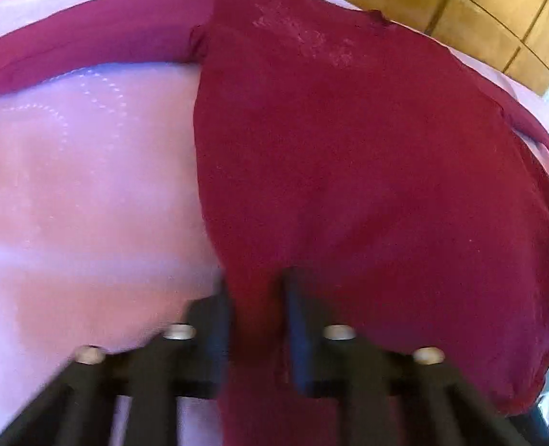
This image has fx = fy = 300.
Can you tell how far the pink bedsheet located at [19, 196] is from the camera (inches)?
4.2 inches

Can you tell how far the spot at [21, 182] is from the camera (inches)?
4.4 inches

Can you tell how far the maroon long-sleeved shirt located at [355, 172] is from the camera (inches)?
6.3 inches

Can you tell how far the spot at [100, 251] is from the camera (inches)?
4.3 inches

